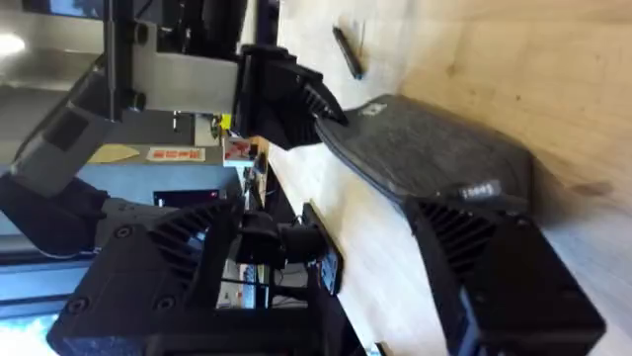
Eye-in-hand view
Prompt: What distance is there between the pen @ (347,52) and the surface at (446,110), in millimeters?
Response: 235 mm.

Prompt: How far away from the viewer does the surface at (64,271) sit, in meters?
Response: 3.753 m.

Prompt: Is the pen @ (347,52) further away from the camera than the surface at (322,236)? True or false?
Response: False.

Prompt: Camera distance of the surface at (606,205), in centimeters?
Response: 19.8 cm.

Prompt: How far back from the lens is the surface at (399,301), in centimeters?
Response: 40.1 cm.

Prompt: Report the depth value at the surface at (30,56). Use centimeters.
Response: 497.1 cm.

